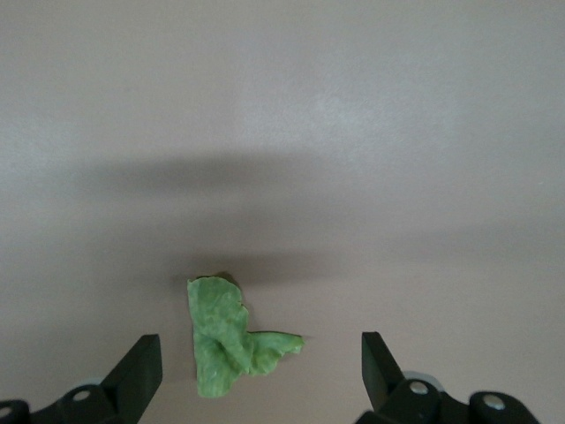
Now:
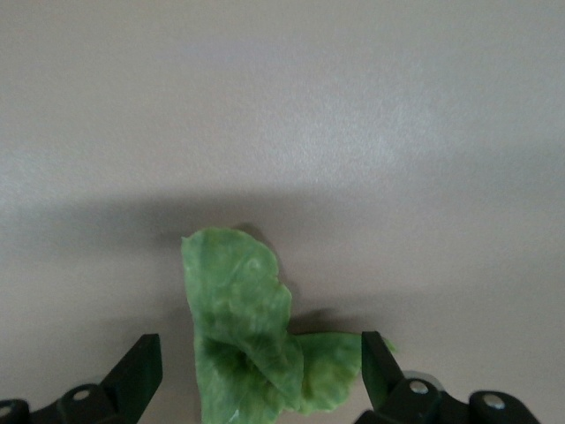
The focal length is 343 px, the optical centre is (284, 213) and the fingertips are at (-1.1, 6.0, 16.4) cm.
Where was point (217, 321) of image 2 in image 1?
[206, 325]
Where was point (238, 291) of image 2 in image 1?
[218, 311]
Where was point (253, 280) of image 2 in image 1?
[226, 304]
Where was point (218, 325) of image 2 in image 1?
[206, 328]
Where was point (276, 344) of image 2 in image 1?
[238, 338]
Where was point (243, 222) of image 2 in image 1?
[222, 270]
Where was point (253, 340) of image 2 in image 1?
[226, 336]
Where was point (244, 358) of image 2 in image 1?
[220, 345]
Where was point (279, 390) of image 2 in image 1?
[238, 363]
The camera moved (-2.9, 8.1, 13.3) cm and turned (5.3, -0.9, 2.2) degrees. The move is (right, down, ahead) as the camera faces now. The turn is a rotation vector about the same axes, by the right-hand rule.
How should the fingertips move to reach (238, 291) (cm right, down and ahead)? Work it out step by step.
In image 1: (218, 311)
Lens distortion: small
Corrected for the turn = (218, 311) rotated by (-5.3, 0.9, -2.2) degrees = (226, 348)
Shift in y = 348 − 291 = 57 px
Pixels from centre = 348 − 213 = 135 px
Depth = (focal length × move down − pixels from centre × move ahead) ÷ shift = (343 × 8.1 − 135 × 13.3) ÷ 57 = (2778.3 − 1795.5) ÷ 57 = 982.8 ÷ 57 = 17.2 cm
Right of the camera = (x − centre x) × depth ÷ focal length = (238 − 284) × 17.2 ÷ 343 = -2.3 cm
Down from the camera = (y − centre y) × depth ÷ focal length = (291 − 213) × 17.2 ÷ 343 = 3.9 cm
Offset = (right, down, depth) − fingertips = (-2.3, 3.9, 17.2) − (-1.1, 6.0, 16.4) = (-1.2, -2.1, 0.8) cm
Between the fingers? no
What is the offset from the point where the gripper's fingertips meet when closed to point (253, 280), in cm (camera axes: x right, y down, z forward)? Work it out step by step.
In image 1: (226, 304)
Lens distortion: small
Corrected for the turn = (226, 304) rotated by (-5.3, 0.9, -2.2) degrees = (234, 341)
Shift in y = 341 − 280 = 61 px
Pixels from centre = 341 − 213 = 128 px
Depth = (focal length × move down − pixels from centre × move ahead) ÷ shift = (343 × 8.1 − 128 × 13.3) ÷ 61 = (2778.3 − 1702.4) ÷ 61 = 1075.9 ÷ 61 = 17.6 cm
Right of the camera = (x − centre x) × depth ÷ focal length = (253 − 284) × 17.6 ÷ 343 = -1.6 cm
Down from the camera = (y − centre y) × depth ÷ focal length = (280 − 213) × 17.6 ÷ 343 = 3.4 cm
Offset = (right, down, depth) − fingertips = (-1.6, 3.4, 17.6) − (-1.1, 6.0, 16.4) = (-0.5, -2.6, 1.2) cm
Between the fingers? no
